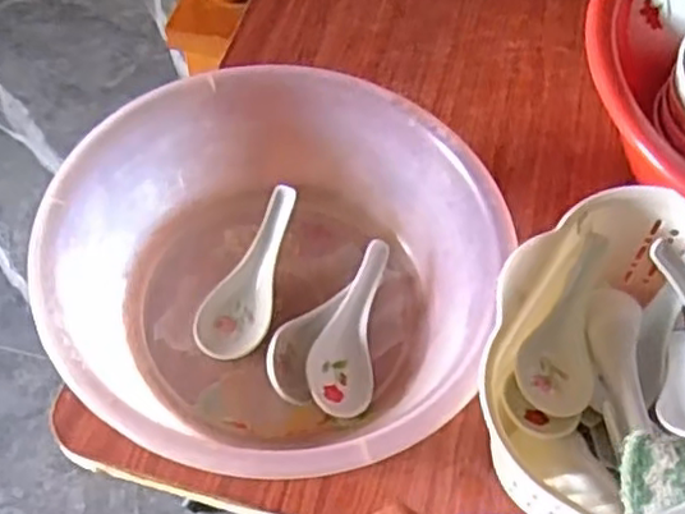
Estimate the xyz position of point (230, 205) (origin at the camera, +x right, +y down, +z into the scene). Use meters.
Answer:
(-0.082, -0.038, 0.601)

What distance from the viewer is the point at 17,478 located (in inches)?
38.43

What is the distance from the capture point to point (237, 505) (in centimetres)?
48.4

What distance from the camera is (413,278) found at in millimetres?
582

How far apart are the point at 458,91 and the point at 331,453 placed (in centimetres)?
37.4

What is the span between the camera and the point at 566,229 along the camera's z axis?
497 mm

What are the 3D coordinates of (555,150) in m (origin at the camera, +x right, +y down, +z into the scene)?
(0.170, -0.085, 0.661)

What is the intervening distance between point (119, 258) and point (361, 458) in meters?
0.232

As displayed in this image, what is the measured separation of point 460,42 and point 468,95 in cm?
6.2

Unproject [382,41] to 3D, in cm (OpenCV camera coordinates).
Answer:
(3.5, -18.7, 71.5)

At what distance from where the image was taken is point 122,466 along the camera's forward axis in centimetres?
49.7

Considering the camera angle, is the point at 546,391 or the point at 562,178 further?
the point at 562,178

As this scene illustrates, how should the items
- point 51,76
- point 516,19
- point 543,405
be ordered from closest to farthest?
point 543,405 → point 516,19 → point 51,76

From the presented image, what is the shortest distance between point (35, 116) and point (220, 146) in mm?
809

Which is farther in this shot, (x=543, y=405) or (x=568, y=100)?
(x=568, y=100)

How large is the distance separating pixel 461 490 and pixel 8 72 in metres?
1.119

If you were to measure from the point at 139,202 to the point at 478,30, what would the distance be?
13.89 inches

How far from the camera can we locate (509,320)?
458 millimetres

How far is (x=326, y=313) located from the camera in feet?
1.778

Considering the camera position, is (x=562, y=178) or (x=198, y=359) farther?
(x=562, y=178)

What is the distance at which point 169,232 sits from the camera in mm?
584

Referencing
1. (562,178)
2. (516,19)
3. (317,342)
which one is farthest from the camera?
(516,19)

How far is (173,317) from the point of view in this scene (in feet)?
1.801
